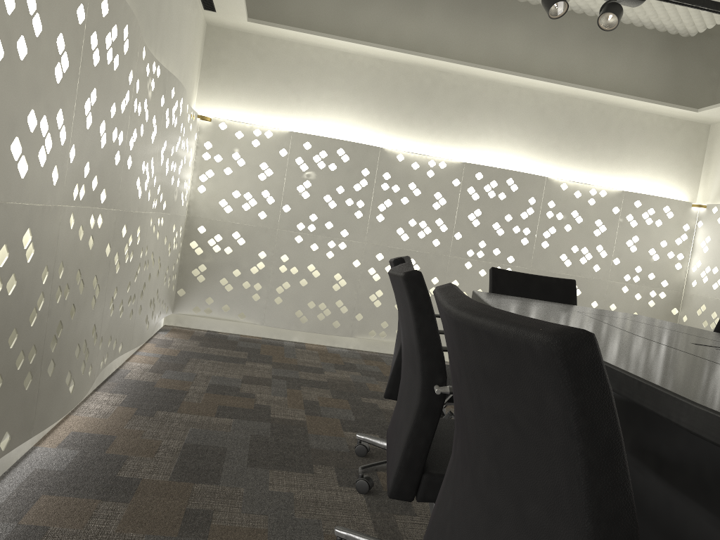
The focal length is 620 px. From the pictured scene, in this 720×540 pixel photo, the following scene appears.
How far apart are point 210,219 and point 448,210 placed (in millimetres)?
1602

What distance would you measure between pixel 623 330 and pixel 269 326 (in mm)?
2779

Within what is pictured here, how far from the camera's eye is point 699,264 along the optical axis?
4.54m

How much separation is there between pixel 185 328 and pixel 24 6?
311 cm

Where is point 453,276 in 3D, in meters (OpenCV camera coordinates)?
(0.65, 0.05, 4.33)

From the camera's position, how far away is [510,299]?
228cm

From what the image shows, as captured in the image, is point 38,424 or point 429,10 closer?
point 38,424

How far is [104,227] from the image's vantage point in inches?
86.2

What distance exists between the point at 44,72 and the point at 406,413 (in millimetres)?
1129

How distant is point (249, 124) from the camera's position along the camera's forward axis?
13.4 feet

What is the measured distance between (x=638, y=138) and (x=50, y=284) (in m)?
4.20

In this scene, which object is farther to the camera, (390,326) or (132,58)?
(390,326)

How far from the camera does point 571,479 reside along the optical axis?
0.54 meters

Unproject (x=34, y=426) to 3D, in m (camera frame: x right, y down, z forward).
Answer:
(-0.91, 0.44, 1.74)

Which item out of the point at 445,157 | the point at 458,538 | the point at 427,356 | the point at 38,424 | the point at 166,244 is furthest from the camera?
the point at 445,157

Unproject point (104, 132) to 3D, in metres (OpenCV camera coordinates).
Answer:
(-0.82, -0.44, 2.01)

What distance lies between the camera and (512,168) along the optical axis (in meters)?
4.47

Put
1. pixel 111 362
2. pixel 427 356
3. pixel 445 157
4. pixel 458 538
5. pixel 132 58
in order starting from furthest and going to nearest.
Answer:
pixel 445 157
pixel 111 362
pixel 132 58
pixel 427 356
pixel 458 538

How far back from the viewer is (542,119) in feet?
14.7

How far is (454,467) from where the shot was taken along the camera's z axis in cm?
89

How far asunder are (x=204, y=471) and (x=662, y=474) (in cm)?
130

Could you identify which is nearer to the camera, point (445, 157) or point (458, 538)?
point (458, 538)

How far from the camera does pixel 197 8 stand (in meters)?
3.68
